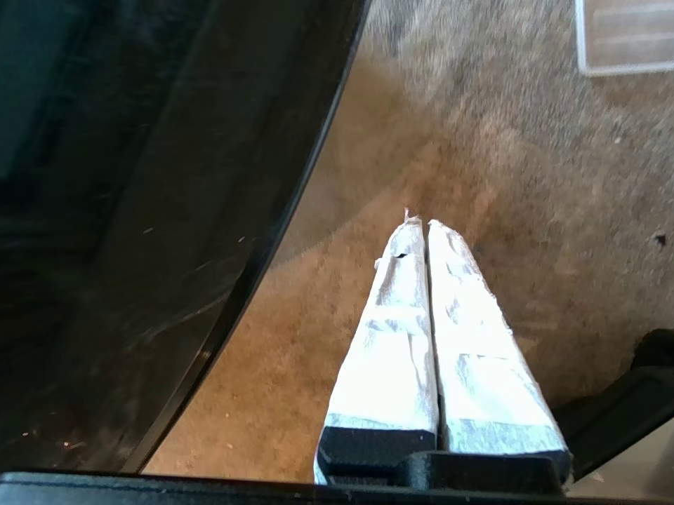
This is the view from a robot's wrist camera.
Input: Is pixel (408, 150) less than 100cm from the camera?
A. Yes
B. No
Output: A.
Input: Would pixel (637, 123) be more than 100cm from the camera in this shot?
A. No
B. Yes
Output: A.
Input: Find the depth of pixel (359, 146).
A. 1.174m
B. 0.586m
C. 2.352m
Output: B.
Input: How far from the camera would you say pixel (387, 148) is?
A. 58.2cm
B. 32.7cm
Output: A.
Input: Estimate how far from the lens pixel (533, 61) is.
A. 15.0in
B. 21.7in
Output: B.
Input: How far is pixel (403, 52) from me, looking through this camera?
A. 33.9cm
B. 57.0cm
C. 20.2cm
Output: B.
